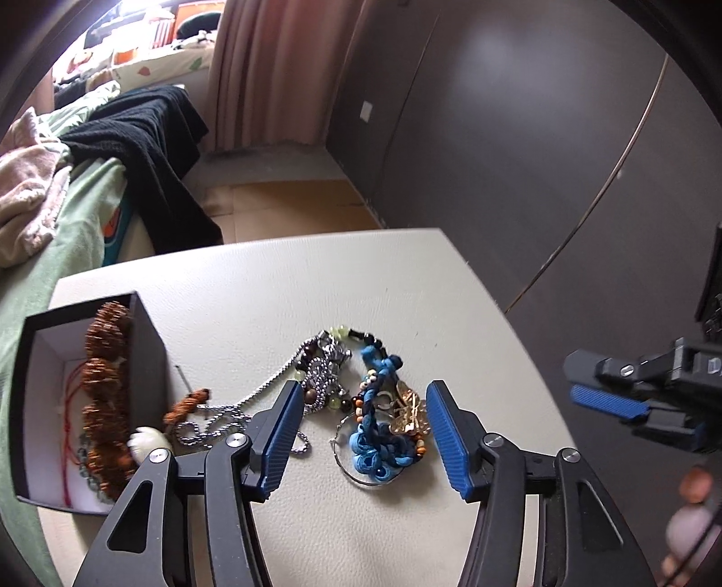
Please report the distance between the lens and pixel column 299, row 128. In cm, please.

123.7

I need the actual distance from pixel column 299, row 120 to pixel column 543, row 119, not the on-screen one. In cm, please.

124.2

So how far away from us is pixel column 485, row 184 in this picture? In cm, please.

59.3

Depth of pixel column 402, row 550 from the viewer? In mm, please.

118

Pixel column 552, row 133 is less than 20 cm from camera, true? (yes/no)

no

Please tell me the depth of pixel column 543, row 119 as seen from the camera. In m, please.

0.390

